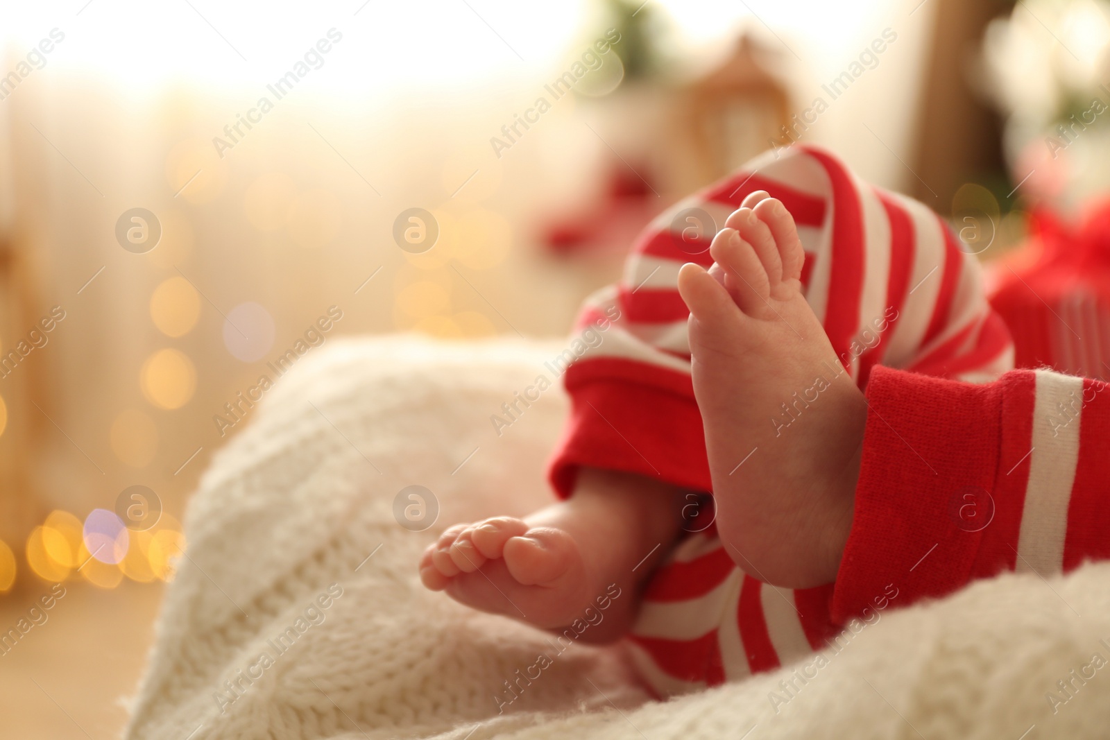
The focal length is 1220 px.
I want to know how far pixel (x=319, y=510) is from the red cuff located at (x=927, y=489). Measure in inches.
6.1
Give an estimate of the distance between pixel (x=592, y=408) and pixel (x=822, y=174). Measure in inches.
3.3
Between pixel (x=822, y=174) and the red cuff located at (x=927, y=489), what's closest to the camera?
red cuff located at (x=927, y=489)
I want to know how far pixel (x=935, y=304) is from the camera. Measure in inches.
12.5
